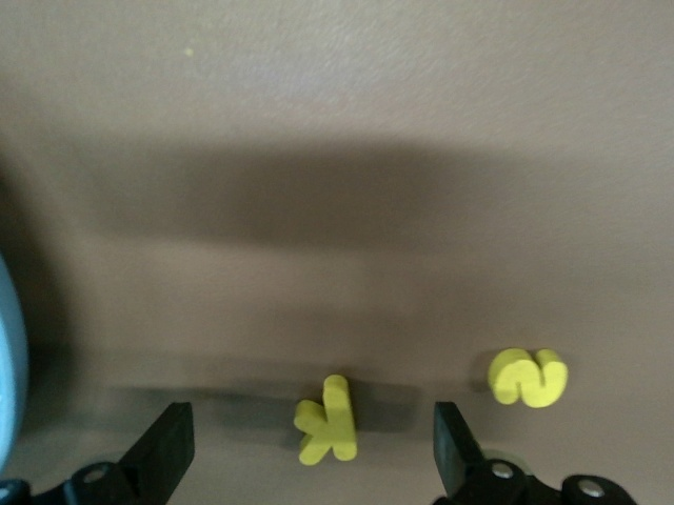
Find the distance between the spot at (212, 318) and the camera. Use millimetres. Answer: 138 millimetres.
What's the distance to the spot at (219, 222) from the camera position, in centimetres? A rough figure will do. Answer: It's about 13 centimetres away.
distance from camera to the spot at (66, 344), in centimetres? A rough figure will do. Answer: 14 centimetres from the camera.
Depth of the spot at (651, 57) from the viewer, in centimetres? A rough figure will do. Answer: Its depth is about 11 centimetres.
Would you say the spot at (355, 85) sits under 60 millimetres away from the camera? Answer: nope
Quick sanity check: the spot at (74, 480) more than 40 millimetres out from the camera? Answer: yep
